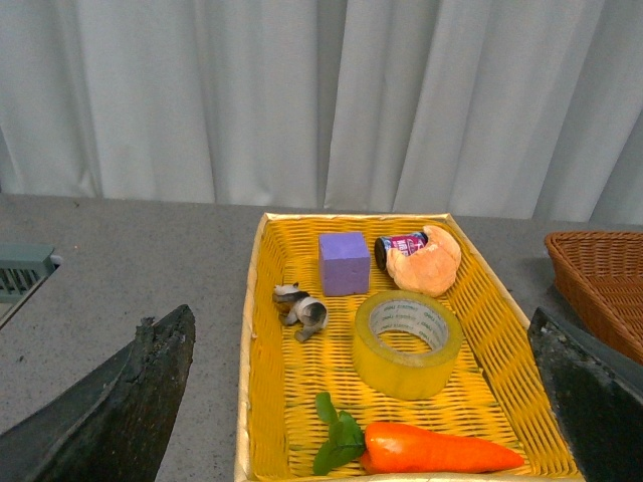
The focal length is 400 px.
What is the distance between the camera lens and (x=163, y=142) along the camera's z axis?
2.151ft

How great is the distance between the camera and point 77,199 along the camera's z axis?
2.356 feet

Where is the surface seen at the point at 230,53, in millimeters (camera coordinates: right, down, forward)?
(-137, -292, 602)

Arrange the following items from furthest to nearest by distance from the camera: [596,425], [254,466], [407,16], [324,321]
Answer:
[407,16], [324,321], [254,466], [596,425]

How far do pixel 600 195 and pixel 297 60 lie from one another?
591mm

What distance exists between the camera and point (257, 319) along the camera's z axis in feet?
1.321

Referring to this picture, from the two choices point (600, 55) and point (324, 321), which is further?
point (600, 55)

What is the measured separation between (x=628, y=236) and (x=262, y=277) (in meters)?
0.519

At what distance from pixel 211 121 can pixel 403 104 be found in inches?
12.28

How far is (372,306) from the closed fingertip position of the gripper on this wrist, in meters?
0.335

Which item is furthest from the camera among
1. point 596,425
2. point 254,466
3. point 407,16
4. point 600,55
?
point 600,55

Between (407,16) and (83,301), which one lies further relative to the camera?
(407,16)

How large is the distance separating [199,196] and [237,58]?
0.243 m

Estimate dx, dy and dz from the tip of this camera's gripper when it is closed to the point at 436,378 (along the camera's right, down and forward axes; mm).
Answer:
(99, 105, 276)

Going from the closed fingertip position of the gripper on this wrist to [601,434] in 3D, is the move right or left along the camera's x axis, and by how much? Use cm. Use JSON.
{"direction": "right", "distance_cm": 4.4}

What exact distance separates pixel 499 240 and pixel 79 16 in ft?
2.381

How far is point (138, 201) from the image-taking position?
72.1cm

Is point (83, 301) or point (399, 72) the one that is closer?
point (83, 301)

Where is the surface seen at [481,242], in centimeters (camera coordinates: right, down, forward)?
(26.5, -0.8, 66.1)

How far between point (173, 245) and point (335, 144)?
0.296 metres

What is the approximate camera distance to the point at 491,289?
46.0 cm

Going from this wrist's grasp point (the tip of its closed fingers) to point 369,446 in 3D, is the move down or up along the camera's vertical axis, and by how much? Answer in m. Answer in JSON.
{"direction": "down", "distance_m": 0.138}

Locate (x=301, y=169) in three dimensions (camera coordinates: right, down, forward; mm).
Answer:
(-32, -132, 681)

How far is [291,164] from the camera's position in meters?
0.676

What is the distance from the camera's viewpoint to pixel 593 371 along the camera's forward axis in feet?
0.255

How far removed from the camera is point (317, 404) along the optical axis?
1.214 feet

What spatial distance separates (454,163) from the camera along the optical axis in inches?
26.51
